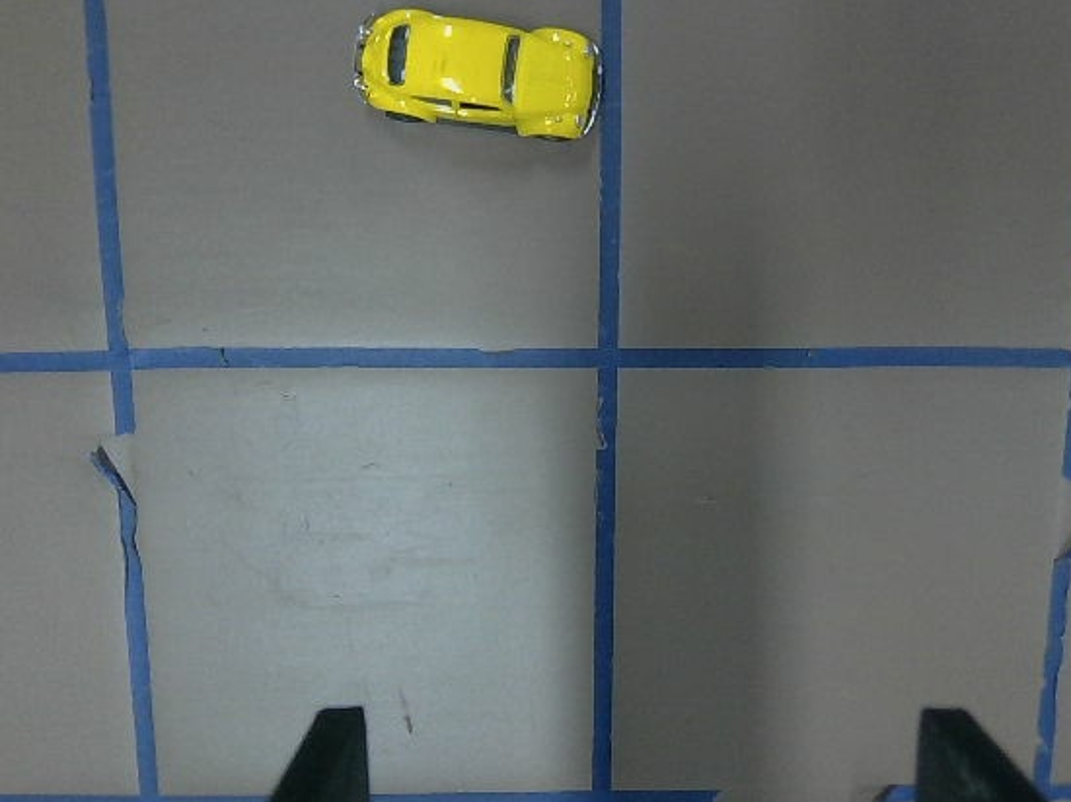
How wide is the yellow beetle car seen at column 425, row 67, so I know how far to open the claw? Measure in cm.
4.5 cm
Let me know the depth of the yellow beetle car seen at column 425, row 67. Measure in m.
0.404 m
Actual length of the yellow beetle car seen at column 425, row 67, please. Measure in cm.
11.4 cm
